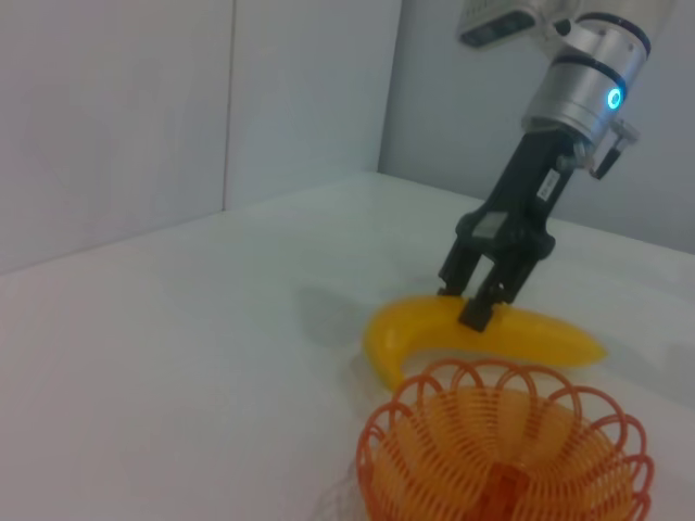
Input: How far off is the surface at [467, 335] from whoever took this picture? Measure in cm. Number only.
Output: 48.1
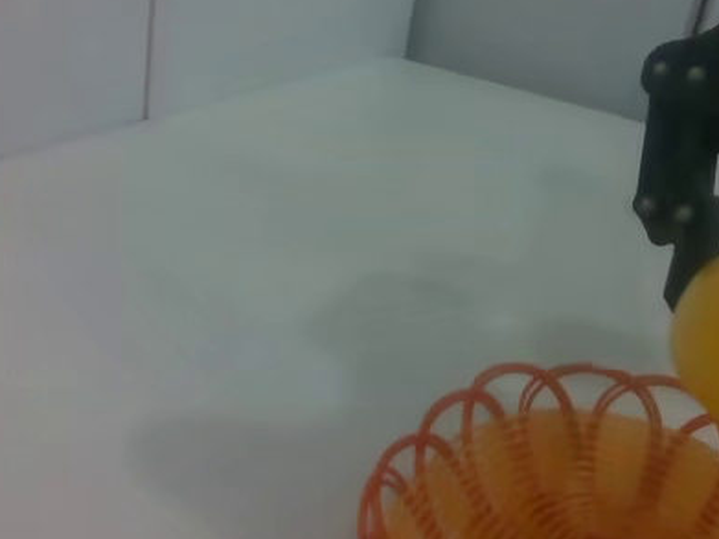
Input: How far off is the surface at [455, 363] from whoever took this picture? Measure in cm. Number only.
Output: 51.7
